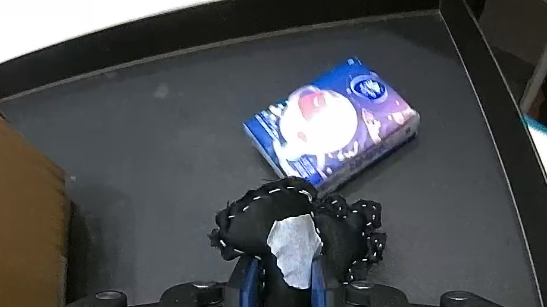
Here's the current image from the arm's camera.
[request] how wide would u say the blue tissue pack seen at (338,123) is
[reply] Close to 71 mm.
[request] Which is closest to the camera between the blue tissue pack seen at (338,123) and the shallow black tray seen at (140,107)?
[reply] Going with the blue tissue pack.
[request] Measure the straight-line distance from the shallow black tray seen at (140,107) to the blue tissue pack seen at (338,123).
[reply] Straight line: 124 mm.
